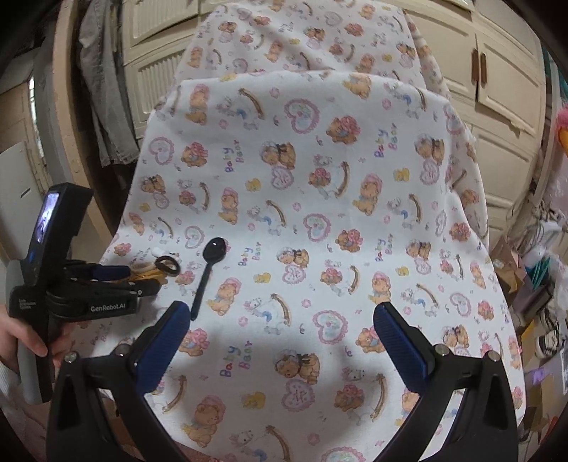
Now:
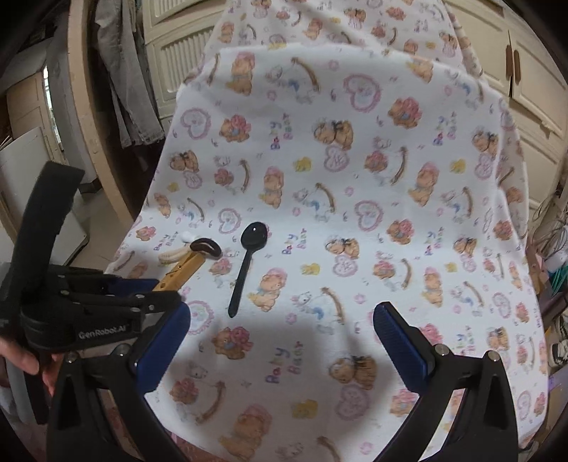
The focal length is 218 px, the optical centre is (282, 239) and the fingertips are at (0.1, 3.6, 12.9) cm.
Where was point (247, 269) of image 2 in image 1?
[207, 279]
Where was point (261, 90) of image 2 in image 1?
[214, 120]
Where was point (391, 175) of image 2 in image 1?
[335, 188]
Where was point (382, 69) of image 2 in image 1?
[320, 92]
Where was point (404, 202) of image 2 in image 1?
[350, 212]
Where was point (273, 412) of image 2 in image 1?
[227, 402]
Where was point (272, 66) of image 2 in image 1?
[223, 97]
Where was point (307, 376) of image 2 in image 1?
[255, 371]
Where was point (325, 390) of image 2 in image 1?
[271, 383]
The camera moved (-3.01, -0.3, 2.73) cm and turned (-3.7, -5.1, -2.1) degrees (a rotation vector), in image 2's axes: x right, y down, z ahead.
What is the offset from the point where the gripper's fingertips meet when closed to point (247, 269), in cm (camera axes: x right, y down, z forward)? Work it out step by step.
Match in image 1: (207, 279)
Lens distortion: too large to triangulate
Depth by eye ≈ 21.4 cm
Right of the camera = (x - centre x) × depth / focal length = (247 - 282) × 21.4 / 218 = -3.4 cm
Down from the camera = (y - centre y) × depth / focal length = (269 - 239) × 21.4 / 218 = 2.9 cm
Offset = (right, down, depth) - fingertips = (-3.4, 2.9, 21.4) - (0.1, 3.6, 12.9) = (-3.5, -0.7, 8.5) cm
Is that point where the fingertips would close? no
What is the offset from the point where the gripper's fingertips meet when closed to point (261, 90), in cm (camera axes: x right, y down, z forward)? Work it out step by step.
Match in image 1: (214, 120)
Lens distortion: too large to triangulate
Depth by eye ≈ 16.8 cm
Right of the camera ≈ -2.0 cm
Down from the camera ≈ -13.9 cm
Offset = (right, down, depth) - fingertips = (-2.0, -13.9, 16.8) - (0.1, 3.6, 12.9) = (-2.1, -17.5, 3.9) cm
Is that point where the fingertips would close? no
